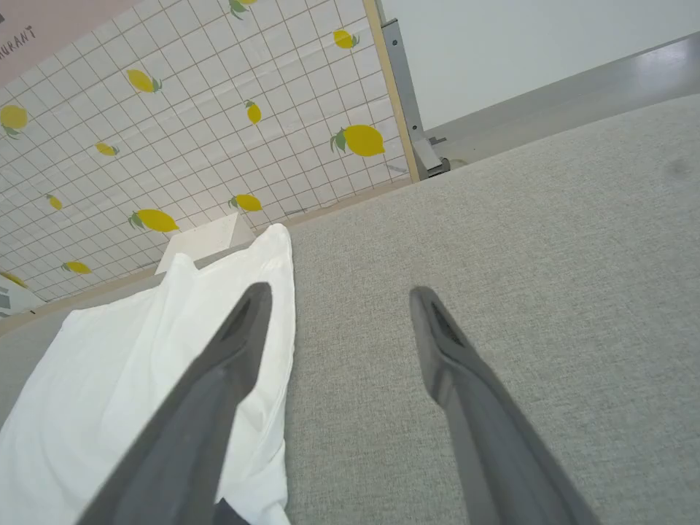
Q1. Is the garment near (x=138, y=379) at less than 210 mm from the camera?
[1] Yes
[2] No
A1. [2]

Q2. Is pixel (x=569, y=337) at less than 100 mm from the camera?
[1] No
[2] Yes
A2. [1]

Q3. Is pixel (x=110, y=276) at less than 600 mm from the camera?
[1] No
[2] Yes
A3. [1]

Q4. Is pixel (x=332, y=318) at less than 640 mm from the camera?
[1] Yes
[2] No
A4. [1]

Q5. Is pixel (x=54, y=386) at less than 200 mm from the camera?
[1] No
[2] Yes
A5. [1]

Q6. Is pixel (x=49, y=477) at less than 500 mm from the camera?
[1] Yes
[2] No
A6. [1]

